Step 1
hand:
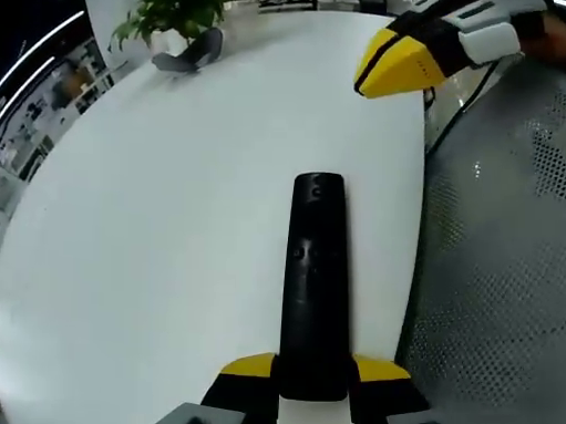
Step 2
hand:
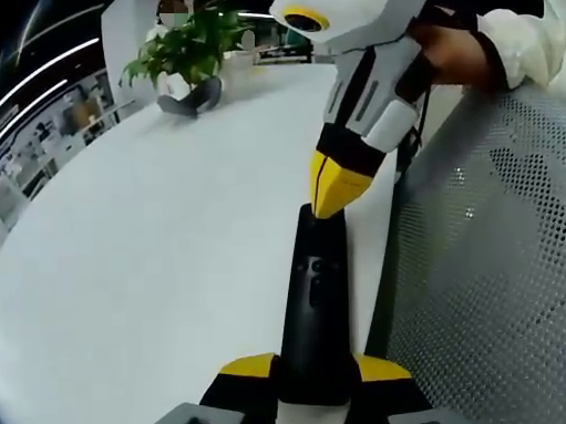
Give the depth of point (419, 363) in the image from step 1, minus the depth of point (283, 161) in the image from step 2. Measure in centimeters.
-18.1 cm
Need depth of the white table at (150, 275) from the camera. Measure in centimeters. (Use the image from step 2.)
~17.8 cm
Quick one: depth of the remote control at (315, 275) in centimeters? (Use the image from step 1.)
~12.1 cm
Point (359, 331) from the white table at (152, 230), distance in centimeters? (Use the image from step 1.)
~19.0 cm
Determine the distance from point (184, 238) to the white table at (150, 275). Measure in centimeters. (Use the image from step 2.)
~4.8 cm
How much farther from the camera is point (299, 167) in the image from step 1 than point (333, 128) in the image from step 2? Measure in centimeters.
6.0 cm
